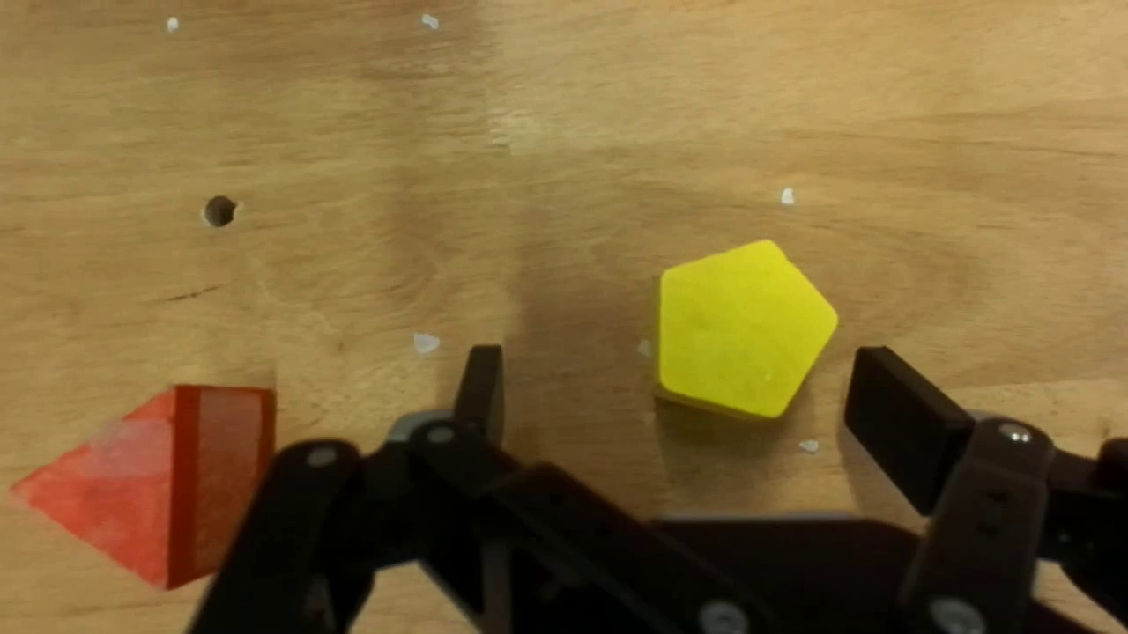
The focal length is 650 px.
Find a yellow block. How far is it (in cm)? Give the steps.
Location: (745, 331)
Edge pixels: (658, 327), (834, 332)
Apparent size = sqrt((834 - 658)**2 + (332 - 327)**2) = 176 px
Real size ~ 3.8 cm
Distance from the camera = focal length * real size / apparent size = 650 * 3.8 / 176 = 14.0 cm
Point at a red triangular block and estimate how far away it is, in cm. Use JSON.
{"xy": [123, 489], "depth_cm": 14.7}
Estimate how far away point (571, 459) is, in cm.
18.2
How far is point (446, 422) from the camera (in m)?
0.116
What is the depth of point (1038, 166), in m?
0.183
